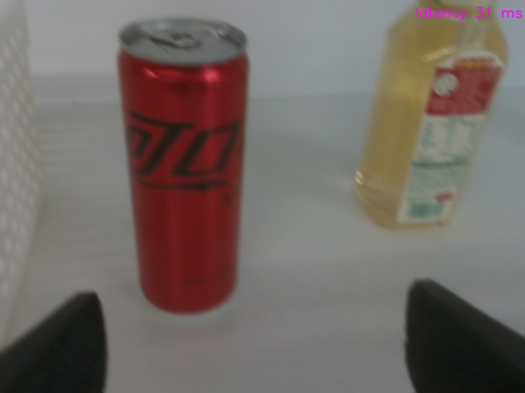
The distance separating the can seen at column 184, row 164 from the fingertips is 10.8 cm.
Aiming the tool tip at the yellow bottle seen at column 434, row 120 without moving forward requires 10.8 cm to the right and 1.0 cm up.
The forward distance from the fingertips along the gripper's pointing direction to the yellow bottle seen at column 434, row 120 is 18.4 cm.
